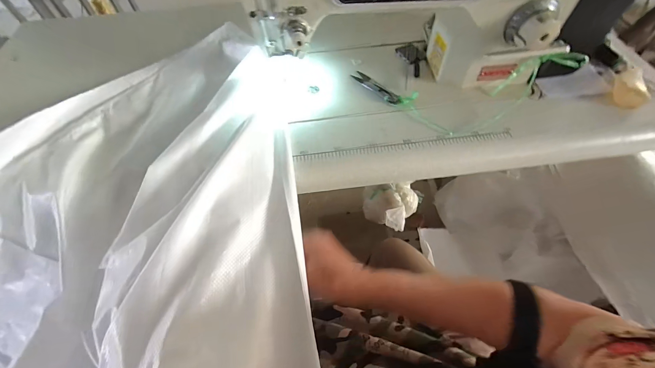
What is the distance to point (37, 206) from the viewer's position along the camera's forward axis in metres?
0.370

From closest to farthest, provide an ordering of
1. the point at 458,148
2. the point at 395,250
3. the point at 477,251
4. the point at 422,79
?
the point at 458,148
the point at 422,79
the point at 395,250
the point at 477,251

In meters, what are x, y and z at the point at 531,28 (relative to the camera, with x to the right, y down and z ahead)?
(0.258, -0.197, 0.375)

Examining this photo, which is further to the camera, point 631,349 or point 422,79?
point 422,79

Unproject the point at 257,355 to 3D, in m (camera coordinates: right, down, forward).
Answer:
(-0.063, 0.154, 0.266)

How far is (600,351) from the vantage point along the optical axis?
0.745 feet

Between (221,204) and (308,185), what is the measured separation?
4.60 inches

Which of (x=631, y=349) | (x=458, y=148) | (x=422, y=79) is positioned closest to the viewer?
(x=631, y=349)

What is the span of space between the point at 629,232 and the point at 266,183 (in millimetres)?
633

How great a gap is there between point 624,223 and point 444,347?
1.419 ft

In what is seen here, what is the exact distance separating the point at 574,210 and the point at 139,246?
732 millimetres

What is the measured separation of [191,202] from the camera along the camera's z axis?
12.89 inches

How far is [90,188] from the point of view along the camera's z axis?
0.375 metres

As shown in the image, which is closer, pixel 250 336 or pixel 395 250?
pixel 250 336

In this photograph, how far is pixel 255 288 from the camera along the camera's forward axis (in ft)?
0.988

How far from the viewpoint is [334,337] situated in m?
0.422

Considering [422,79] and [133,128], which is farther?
[422,79]

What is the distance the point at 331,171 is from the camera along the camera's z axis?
411 millimetres

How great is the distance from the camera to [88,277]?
357mm

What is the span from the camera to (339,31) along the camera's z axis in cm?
58.4

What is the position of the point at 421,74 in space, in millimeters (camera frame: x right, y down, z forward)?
(156, -181, 492)

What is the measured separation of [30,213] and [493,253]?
0.925 m

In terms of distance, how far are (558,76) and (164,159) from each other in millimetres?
582
